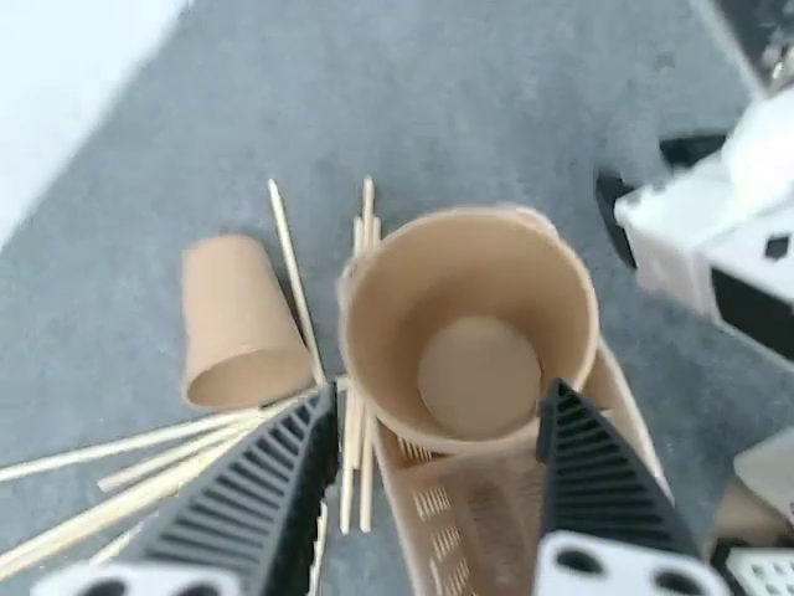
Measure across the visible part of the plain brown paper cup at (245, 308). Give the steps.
Real size ≈ 10.0 cm
Edges: (245, 236), (247, 406)
Size in the image = sqrt((247 - 245)^2 + (406 - 236)^2) = 170 px
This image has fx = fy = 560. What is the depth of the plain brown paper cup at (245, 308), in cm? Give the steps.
Distance = focal length * real size / size in the image = 560 * 10.0 / 170 = 32.9 cm
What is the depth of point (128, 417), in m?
0.323
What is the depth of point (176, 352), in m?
0.332
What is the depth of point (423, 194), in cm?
33.5
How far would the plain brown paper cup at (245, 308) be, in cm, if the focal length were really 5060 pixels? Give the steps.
Distance = focal length * real size / size in the image = 5060 * 10.0 / 170 = 297.6 cm
